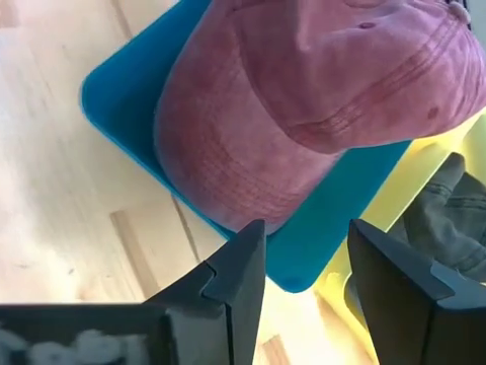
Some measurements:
Q: If a marble started at the maroon cap at pixel (330, 55) and rolled straight toward the left edge of the photo, would it cross the photo's centre line?
A: Yes.
Q: If the screen darkens row by row starting at the bottom, which of the maroon cap at pixel (330, 55) or the grey cap at pixel (463, 226) goes dark first?
A: The grey cap.
Q: Is less or more of the maroon cap at pixel (330, 55) found on the photo's right half than on its left half?
A: More.
Q: Would someone who claims the grey cap at pixel (463, 226) lies left of the image centre be mistaken?
A: Yes.
Q: If the picture were mirrored top-to-bottom, would the grey cap at pixel (463, 226) then sit nearer the top edge than the maroon cap at pixel (330, 55)?
A: Yes.
